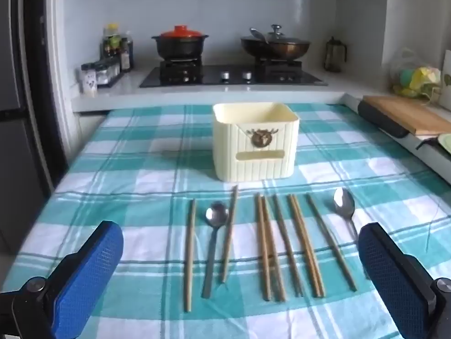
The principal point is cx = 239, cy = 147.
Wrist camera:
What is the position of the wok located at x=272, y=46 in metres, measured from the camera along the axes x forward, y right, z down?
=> (1.104, 0.139, -0.398)
